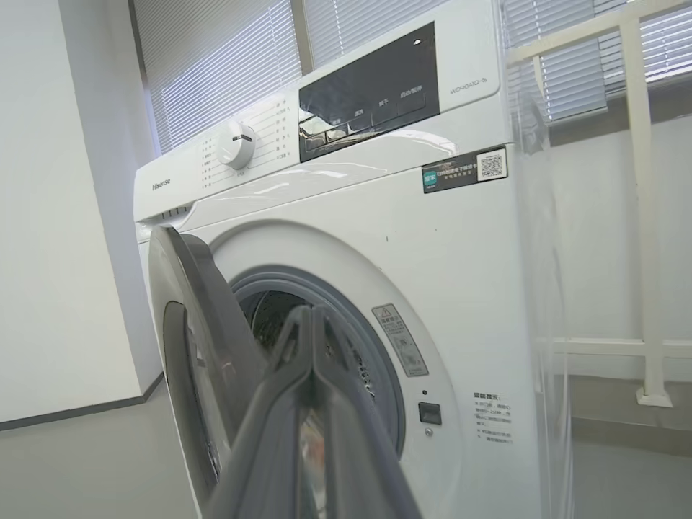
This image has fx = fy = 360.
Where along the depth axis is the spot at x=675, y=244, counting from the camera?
89.7 cm.
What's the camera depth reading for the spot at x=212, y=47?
158.4 cm.
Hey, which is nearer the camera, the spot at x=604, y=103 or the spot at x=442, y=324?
The spot at x=442, y=324.
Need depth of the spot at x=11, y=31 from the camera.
127.1 cm.
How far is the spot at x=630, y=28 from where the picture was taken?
84.2 cm.
